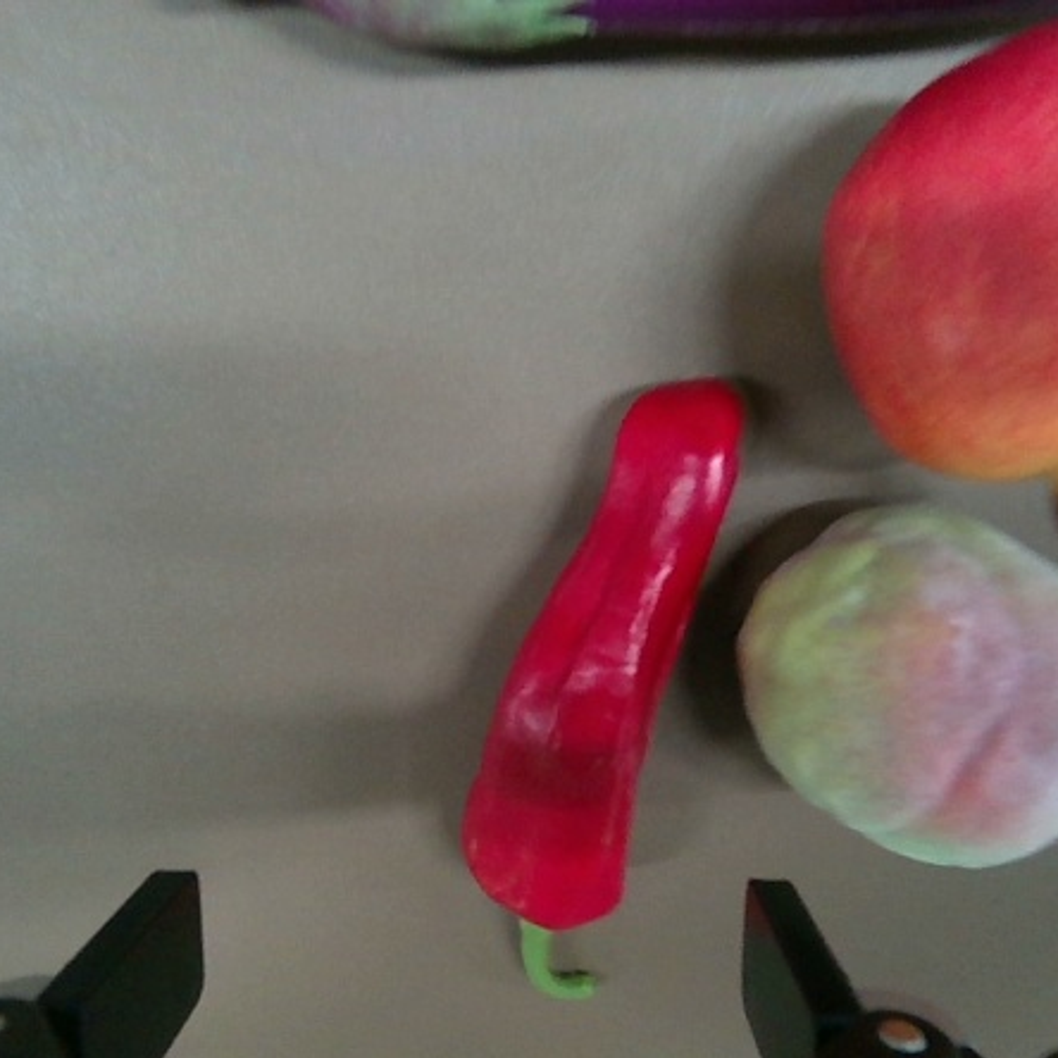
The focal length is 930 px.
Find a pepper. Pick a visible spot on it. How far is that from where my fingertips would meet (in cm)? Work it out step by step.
Where the fingertips would meet: at (473, 931), depth ~ 16.4 cm
Pepper: at (568, 737), depth ~ 19.6 cm
Forward = object depth - fingertip depth = 19.6 - 16.4 = 3.2 cm
Right of the fingertips ~ 1.8 cm
Down from the fingertips ~ -2.9 cm
Total distance = sqrt(forward**2 + right**2 + down**2) = sqrt(3.2**2 + 1.8**2 + (-2.9)**2) = 4.7 cm
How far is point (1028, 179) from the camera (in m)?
0.142
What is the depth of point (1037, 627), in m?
0.174
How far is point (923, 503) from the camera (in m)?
0.222
